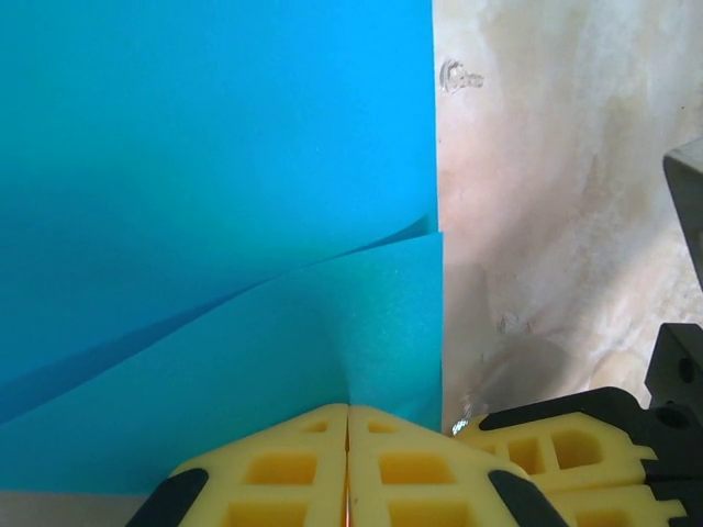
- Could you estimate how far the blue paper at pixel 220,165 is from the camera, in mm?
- 64 millimeters
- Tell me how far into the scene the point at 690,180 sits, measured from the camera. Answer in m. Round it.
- 0.08 meters
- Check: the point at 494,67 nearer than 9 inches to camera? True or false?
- True
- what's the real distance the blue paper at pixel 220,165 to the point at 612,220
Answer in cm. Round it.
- 15 centimeters
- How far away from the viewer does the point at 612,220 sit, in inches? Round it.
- 6 inches
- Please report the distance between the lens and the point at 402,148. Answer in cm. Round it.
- 9 centimeters
